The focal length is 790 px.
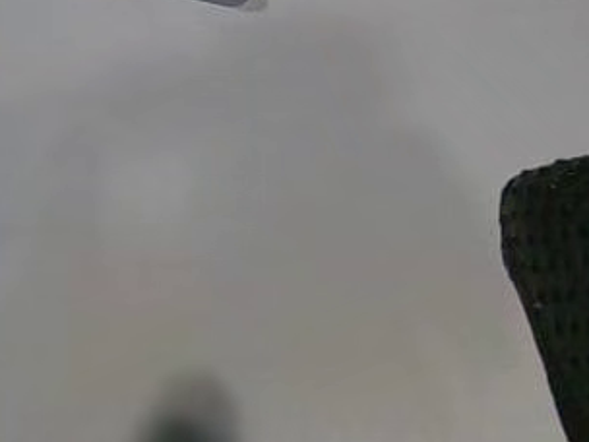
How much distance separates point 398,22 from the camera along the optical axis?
0.24m

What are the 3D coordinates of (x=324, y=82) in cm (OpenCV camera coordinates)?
(0.8, -3.8, 21.5)

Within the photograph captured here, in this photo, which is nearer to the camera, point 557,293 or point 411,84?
point 557,293

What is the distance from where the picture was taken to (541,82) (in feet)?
0.78

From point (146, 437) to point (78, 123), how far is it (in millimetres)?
77

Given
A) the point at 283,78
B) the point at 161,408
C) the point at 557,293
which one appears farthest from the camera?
the point at 283,78

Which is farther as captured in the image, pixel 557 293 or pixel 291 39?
pixel 291 39

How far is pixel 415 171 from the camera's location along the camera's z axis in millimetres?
205

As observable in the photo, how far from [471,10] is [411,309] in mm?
114

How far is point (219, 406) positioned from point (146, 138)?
6.7 centimetres

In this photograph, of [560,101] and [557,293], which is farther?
[560,101]

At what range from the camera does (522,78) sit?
238 millimetres

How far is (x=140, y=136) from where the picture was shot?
0.19m

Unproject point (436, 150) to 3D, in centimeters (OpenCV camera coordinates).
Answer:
(3.7, -1.9, 21.1)

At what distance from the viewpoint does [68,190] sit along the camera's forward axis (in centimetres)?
17.4

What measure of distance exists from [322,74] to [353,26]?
0.083 ft

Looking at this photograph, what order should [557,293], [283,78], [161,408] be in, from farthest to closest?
[283,78]
[161,408]
[557,293]

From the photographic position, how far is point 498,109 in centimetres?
22.7

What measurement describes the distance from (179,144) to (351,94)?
5.3 cm

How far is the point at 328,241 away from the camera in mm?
185

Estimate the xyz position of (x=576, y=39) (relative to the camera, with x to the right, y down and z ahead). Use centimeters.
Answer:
(8.8, -5.8, 25.5)

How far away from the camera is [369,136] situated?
0.21m

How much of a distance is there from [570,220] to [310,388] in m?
0.09
